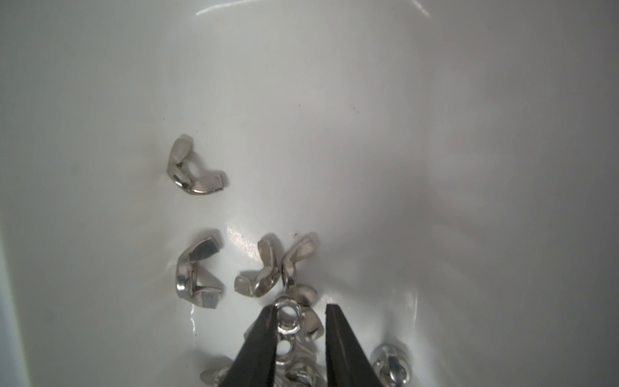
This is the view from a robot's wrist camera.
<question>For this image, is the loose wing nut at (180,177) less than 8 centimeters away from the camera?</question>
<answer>no</answer>
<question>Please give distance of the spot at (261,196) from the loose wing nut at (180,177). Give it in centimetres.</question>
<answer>4.4</answer>
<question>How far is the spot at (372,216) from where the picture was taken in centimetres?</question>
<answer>11.1</answer>
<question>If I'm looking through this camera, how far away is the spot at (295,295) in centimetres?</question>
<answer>11.7</answer>
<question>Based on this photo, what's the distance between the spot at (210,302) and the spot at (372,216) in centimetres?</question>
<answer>10.2</answer>
